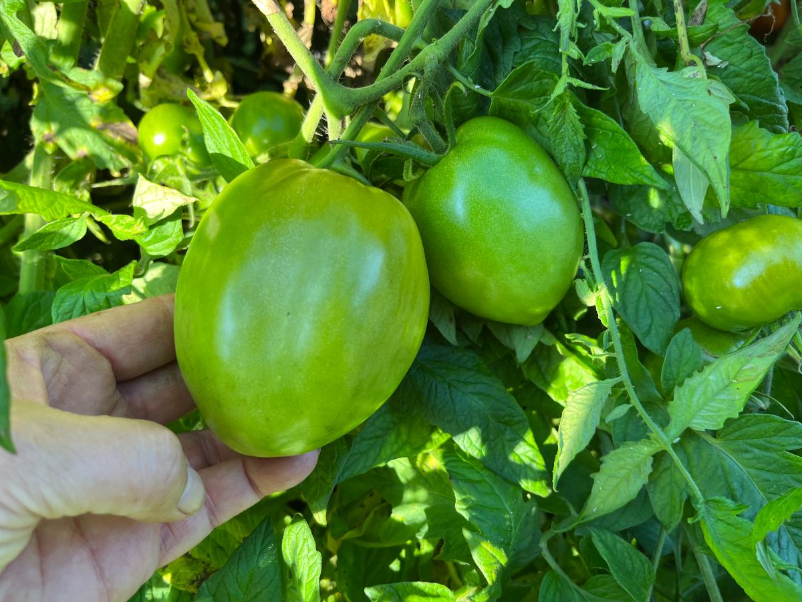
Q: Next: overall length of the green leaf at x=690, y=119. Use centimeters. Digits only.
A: 6.2
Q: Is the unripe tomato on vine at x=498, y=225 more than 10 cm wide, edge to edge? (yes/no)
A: no
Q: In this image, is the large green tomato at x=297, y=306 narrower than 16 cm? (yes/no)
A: yes
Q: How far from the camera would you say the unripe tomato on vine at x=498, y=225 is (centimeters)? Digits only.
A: 36.8
